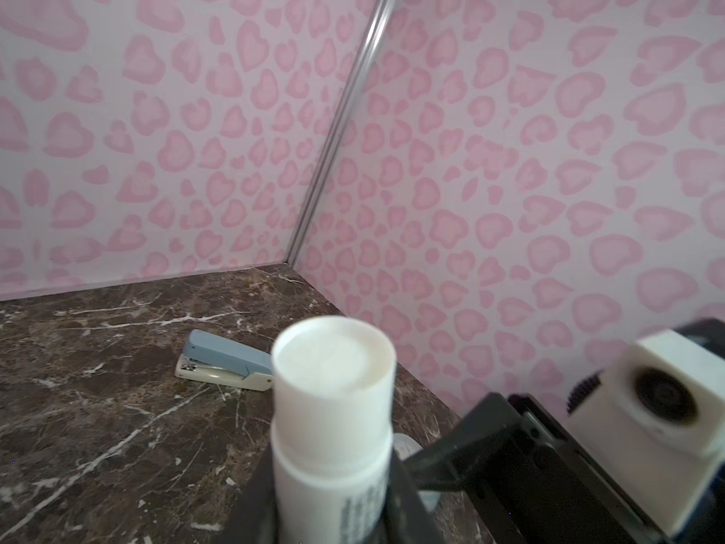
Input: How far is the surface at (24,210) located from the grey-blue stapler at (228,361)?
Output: 0.367 meters.
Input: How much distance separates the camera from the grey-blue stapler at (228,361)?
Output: 0.448 meters.
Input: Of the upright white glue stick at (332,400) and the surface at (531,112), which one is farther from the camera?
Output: The surface at (531,112).
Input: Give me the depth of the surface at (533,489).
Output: 0.179 meters.
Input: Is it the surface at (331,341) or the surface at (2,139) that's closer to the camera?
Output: The surface at (331,341).
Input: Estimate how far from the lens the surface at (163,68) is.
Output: 0.456 meters.
